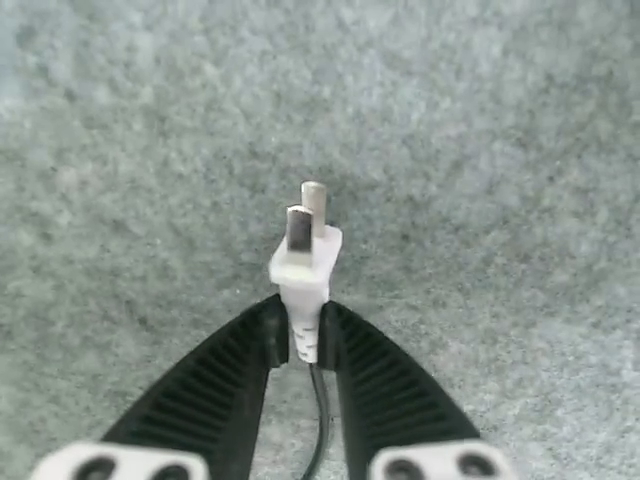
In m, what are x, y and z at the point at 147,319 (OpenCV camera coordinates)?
(-0.056, 0.024, 0.139)

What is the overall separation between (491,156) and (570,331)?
0.069 m

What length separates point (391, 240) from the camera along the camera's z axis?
13.2 cm

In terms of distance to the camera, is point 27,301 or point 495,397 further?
point 495,397

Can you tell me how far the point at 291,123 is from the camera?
0.117 meters

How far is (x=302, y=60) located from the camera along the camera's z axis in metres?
0.111

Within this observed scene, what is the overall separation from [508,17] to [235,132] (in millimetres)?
73

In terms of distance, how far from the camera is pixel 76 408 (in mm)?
151

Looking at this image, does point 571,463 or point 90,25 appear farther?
point 571,463

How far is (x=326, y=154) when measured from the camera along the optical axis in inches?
4.75

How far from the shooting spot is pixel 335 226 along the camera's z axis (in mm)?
130

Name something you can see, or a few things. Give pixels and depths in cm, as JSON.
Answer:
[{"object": "white two-prong plug", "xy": [305, 263], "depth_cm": 11.6}]

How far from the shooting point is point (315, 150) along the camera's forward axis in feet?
0.394

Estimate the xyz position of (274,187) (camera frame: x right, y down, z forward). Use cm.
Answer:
(-1.5, -1.5, 12.4)

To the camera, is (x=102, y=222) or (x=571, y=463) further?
(x=571, y=463)

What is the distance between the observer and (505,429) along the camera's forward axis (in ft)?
0.548

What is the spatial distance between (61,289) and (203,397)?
0.069 meters

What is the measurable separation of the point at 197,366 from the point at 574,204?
0.111 metres
